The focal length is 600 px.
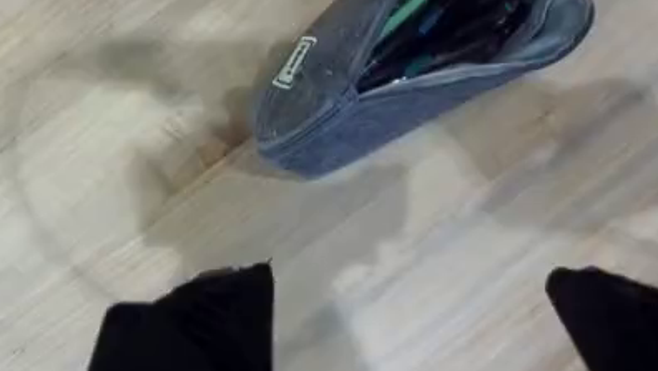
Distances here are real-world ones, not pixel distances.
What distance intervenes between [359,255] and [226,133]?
137mm

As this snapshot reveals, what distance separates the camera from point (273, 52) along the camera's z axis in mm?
437

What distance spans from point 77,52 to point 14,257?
0.149 metres

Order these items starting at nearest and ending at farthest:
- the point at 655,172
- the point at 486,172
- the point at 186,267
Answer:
the point at 186,267 → the point at 486,172 → the point at 655,172

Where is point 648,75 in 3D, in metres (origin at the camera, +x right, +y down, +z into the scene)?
(0.249, -0.084, 0.507)

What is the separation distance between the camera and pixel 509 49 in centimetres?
44.0

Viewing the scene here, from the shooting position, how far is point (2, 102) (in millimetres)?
397

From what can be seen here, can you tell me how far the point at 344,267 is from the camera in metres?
0.465

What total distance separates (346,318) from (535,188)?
7.12 inches

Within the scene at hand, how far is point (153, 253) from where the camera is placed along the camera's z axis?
0.429 m

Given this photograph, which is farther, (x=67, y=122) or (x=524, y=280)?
(x=524, y=280)

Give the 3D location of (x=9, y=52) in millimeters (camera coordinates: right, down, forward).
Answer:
(-214, -89, 396)

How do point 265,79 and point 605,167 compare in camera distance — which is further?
point 605,167

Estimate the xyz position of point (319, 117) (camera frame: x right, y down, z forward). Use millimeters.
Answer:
(-6, -40, 364)

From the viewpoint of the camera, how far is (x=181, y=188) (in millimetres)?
430

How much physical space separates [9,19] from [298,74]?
0.196m

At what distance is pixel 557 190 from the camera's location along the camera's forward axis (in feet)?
1.639

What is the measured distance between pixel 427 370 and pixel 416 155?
17.3cm

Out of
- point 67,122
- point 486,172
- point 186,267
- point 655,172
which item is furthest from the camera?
point 655,172

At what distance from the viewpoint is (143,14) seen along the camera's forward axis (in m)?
0.414

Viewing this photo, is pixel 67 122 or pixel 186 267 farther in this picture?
pixel 186 267

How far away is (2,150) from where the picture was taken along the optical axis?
399 millimetres

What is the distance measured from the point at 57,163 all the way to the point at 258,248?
0.507ft
